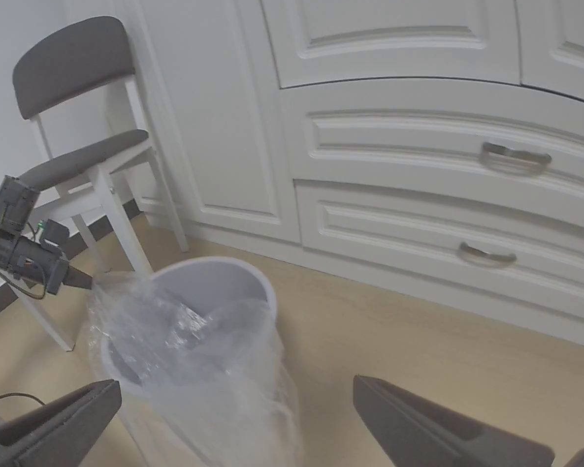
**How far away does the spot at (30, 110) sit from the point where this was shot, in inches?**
17.7 inches

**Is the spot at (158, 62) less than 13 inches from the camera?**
no

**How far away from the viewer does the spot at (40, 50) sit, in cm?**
39.9 centimeters

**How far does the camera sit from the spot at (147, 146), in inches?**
23.6 inches

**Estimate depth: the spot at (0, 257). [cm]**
19.4 centimeters

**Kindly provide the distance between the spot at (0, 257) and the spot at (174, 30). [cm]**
59.0 centimeters

